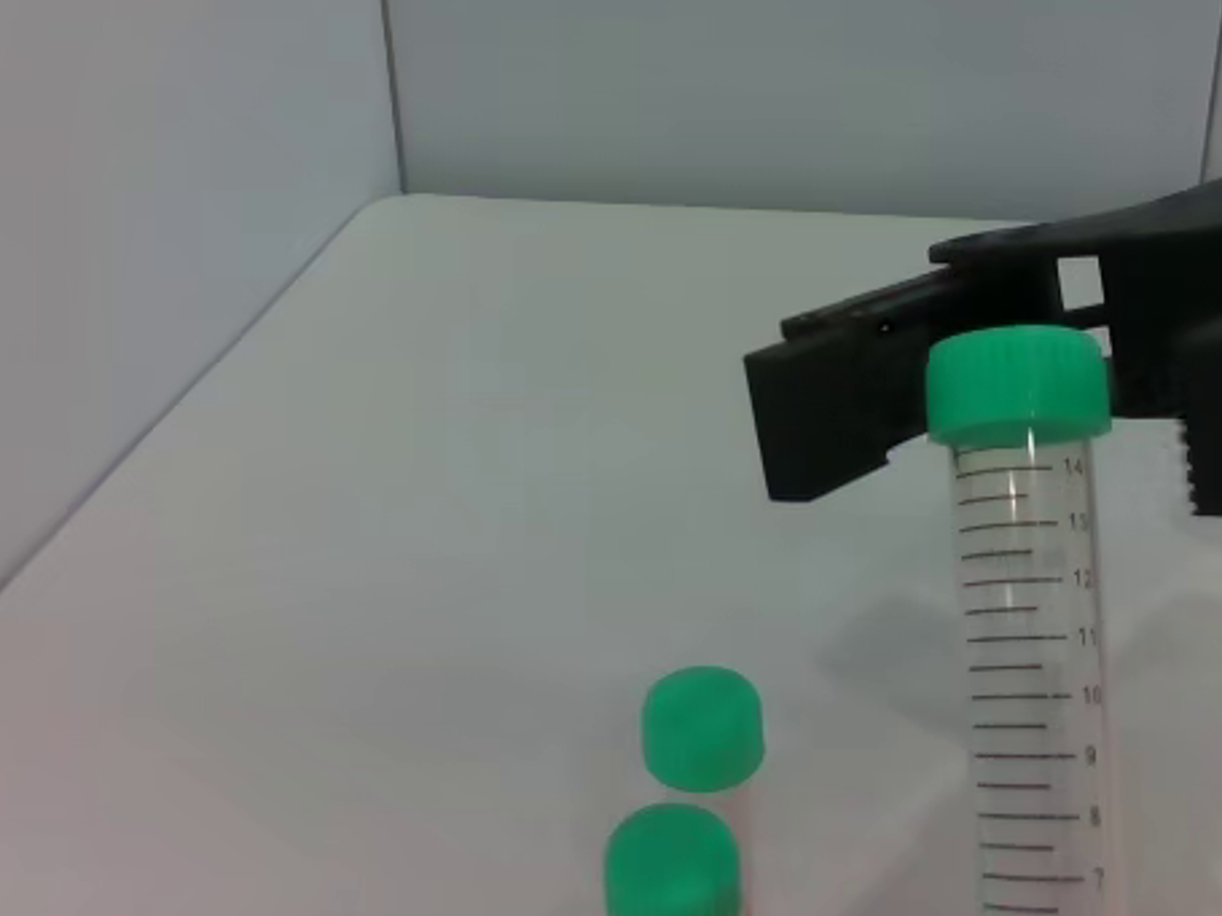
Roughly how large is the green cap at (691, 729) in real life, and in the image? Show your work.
True size ~ 2.0 cm
Opposite edges: (643, 729), (761, 729)
Size in the image = 761 - 643 = 118 px
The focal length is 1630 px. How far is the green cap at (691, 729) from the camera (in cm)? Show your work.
Depth = focal length * true size / size in the image = 1630 * 2.0 / 118 = 27.6 cm
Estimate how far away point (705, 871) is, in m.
0.24
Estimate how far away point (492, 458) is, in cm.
57.4
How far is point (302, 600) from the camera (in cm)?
50.1
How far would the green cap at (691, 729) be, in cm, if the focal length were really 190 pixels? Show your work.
Depth = focal length * true size / size in the image = 190 * 2.0 / 118 = 3.2 cm
